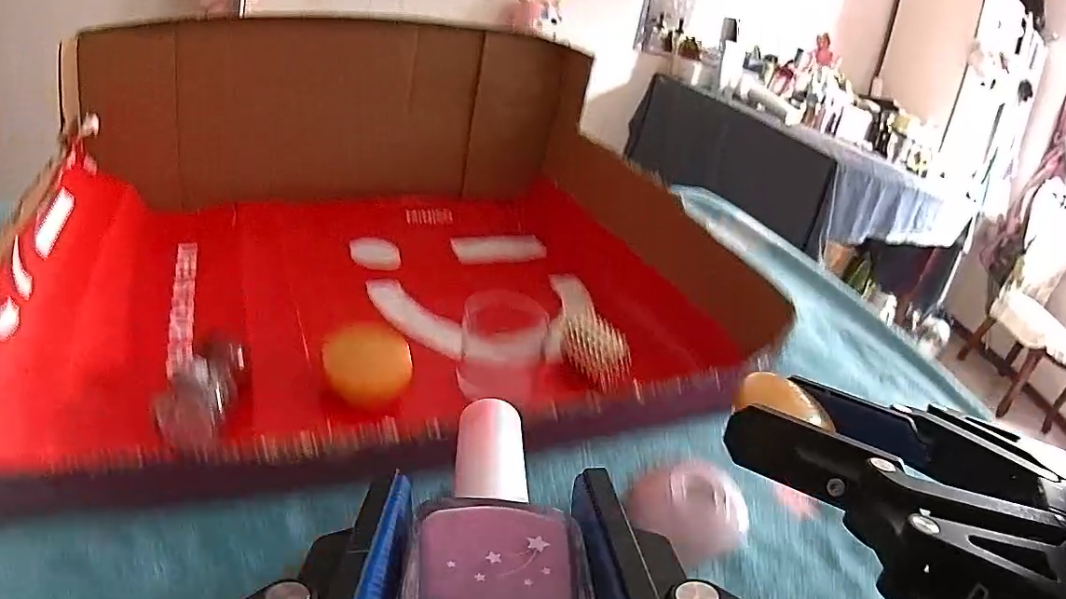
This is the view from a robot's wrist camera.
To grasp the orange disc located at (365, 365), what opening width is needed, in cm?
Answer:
Around 3.8 cm
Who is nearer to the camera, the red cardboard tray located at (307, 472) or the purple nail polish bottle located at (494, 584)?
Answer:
The purple nail polish bottle
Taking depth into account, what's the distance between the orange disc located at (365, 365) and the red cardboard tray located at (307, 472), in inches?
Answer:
Around 2.5 in
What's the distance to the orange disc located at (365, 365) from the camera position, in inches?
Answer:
Around 9.3 in
